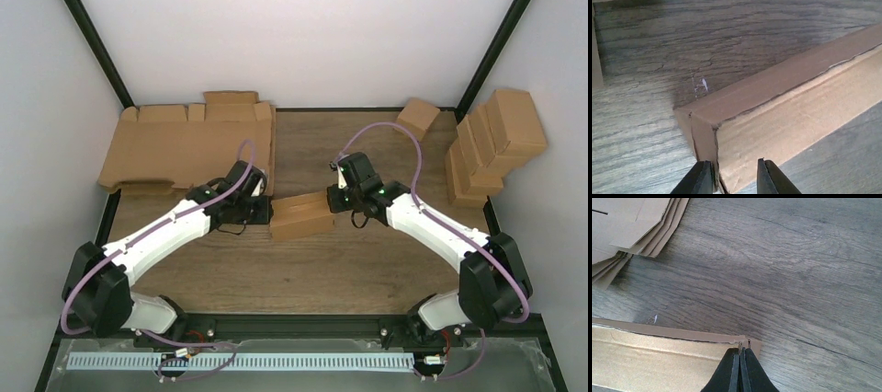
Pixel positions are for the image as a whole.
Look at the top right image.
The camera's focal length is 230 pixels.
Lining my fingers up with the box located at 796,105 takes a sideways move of 4 cm to the right.
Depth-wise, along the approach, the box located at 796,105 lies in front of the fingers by 5 cm.
